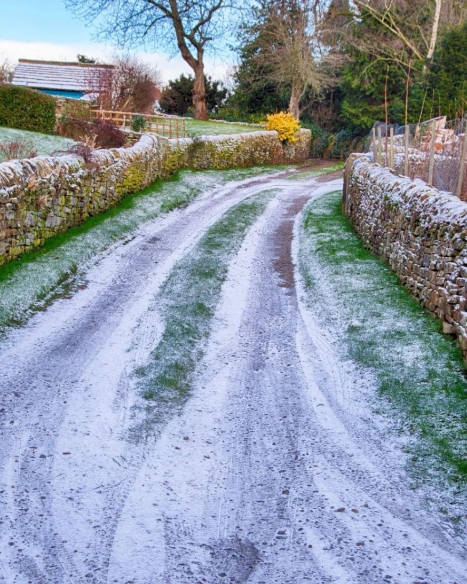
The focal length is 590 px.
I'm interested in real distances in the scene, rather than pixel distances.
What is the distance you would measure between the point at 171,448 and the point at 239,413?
3.18 feet

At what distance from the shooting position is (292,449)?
5465mm

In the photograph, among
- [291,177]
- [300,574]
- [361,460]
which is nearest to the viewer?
[300,574]

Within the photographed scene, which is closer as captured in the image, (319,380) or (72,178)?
(319,380)

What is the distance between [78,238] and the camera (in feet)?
39.9

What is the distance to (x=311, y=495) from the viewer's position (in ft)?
15.7

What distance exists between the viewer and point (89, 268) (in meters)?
10.8

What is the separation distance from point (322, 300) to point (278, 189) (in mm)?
13135

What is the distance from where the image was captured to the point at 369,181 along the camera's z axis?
45.2 feet

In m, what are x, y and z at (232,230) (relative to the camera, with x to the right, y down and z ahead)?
(-0.01, -1.51, 14.72)

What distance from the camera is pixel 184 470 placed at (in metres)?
5.05

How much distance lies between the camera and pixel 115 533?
418 cm

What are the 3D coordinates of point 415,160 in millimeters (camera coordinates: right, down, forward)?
(4381, -3153, 14445)

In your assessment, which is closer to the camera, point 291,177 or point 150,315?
point 150,315

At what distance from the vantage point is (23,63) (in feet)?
128

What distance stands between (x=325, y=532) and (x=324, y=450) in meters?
1.17

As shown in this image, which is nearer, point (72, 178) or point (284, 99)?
point (72, 178)

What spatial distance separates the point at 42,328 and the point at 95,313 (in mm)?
927

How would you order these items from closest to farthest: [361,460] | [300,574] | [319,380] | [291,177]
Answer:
1. [300,574]
2. [361,460]
3. [319,380]
4. [291,177]

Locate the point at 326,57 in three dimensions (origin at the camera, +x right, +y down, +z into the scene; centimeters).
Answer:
(595, -1499, 3849)

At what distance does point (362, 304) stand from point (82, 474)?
567 cm

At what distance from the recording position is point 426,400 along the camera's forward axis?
622 cm

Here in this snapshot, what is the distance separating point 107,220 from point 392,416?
9.75 meters
